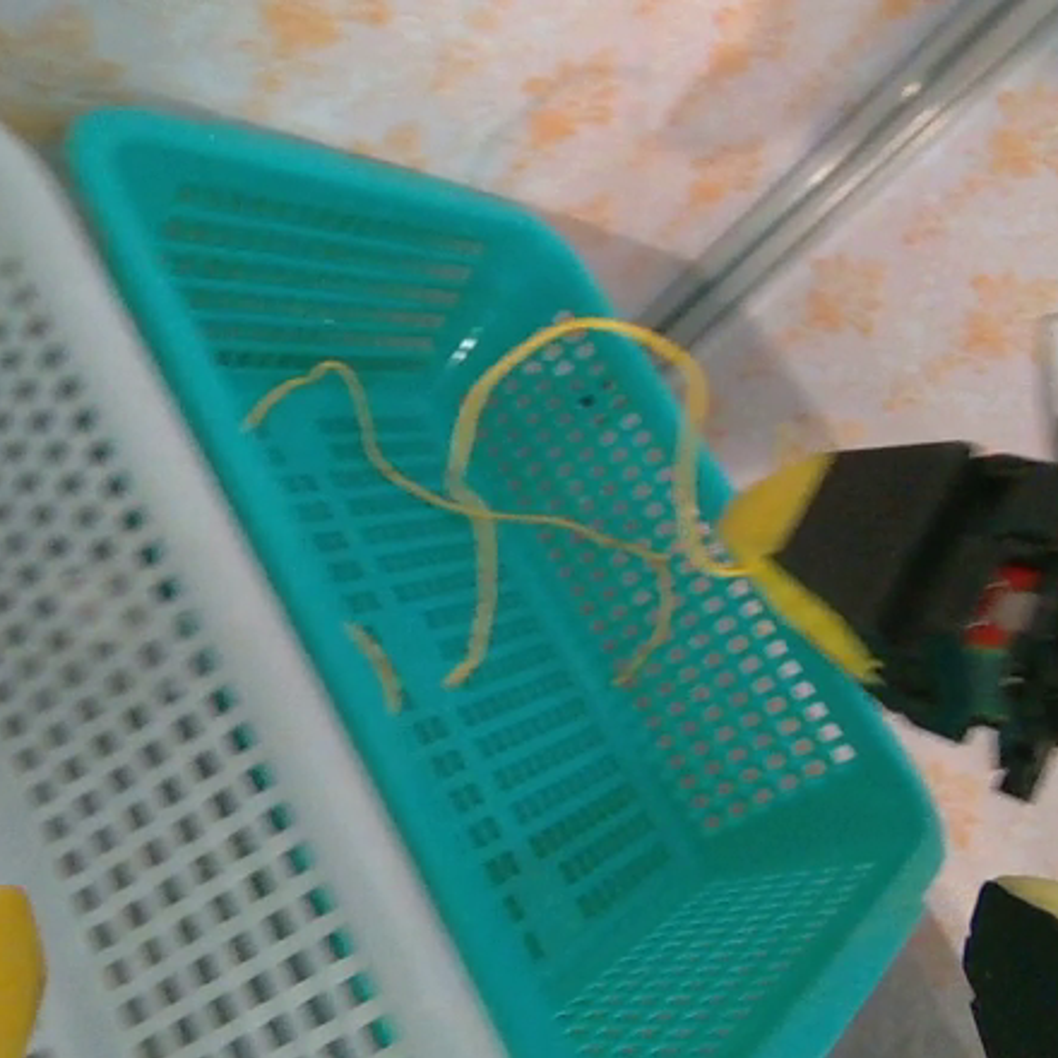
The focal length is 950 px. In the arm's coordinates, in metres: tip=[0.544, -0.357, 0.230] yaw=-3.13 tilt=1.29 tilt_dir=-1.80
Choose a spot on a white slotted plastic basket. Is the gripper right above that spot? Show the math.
White slotted plastic basket: at (99, 679)
Spot straight below the gripper: below the picture
Offset right in the picture ≈ -0.016 m
Offset up in the picture ≈ 0.108 m
Picture right, in the arm's axes = (cos(yaw), sin(yaw)) = (cos(-3.13), sin(-3.13)) = (-1.000, -0.012)
Picture up, in the arm's axes = (-sin(yaw), cos(yaw)) = (0.012, -1.000)
Move = offset right × picture right + offset up × picture up = -0.016 × (-1.000, -0.012) + 0.108 × (0.012, -1.000) = (0.017, -0.108) m
Goal = tip + move = (0.544, -0.357) + (0.017, -0.108) = (0.561, -0.465) m
Length of the move = √(0.017² + (-0.108)²) = 0.109 m
Lined up (within 0.02 m)? 0.109 ≥ 0.02, so no
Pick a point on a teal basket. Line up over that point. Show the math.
Teal basket: at (676, 864)
Spot straight below the gripper: below the picture
Offset right in the picture ≈ 0.259 m
Offset up in the picture ≈ 0.162 m
Picture right, in the arm's axes = (cos(yaw), sin(yaw)) = (cos(-3.13), sin(-3.13)) = (-1.000, -0.012)
Picture up, in the arm's axes = (-sin(yaw), cos(yaw)) = (0.012, -1.000)
Move = offset right × picture right + offset up × picture up = 0.259 × (-1.000, -0.012) + 0.162 × (0.012, -1.000) = (-0.257, -0.165) m
Goal = tip + move = (0.544, -0.357) + (-0.257, -0.165) = (0.287, -0.522) m
Length of the move = √((-0.257)² + (-0.165)²) = 0.305 m
Lined up before the move (within 0.02 m)? 0.305 ≥ 0.02, so no
